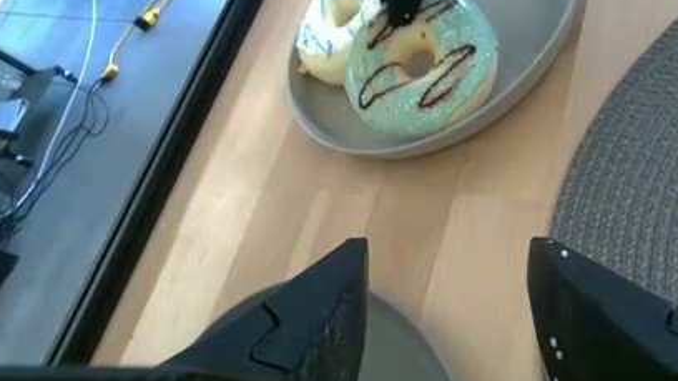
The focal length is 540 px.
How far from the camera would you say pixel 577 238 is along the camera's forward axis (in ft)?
0.704

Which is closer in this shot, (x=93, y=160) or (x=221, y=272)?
(x=221, y=272)

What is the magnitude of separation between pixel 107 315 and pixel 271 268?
146 millimetres

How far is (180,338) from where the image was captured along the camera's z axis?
0.341 metres

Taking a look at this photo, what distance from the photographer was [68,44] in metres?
3.544

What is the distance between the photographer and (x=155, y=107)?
2505 mm

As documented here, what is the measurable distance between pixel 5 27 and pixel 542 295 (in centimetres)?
527.8

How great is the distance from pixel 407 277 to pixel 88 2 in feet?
13.376

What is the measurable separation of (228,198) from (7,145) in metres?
3.137

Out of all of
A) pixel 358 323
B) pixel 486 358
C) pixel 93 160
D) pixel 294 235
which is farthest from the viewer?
pixel 93 160

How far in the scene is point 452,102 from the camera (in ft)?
0.828

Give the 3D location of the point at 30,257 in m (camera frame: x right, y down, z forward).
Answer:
(-1.329, 0.287, 2.518)

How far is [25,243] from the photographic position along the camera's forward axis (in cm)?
260.6

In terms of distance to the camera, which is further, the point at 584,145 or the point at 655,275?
the point at 584,145

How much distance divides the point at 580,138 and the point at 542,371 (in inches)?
4.08

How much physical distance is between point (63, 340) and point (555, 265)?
0.385m

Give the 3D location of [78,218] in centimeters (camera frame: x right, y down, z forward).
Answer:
(-109.0, 11.7, 242.5)

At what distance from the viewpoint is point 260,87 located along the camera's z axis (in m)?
0.413

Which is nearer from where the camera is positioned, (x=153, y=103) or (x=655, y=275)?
(x=655, y=275)

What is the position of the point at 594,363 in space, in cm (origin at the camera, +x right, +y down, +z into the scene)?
(3.7, 2.5, 7.6)

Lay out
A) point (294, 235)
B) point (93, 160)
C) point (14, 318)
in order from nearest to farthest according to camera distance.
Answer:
1. point (294, 235)
2. point (14, 318)
3. point (93, 160)

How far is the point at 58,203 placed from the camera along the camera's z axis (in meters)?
2.603

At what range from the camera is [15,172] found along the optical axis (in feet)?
9.876
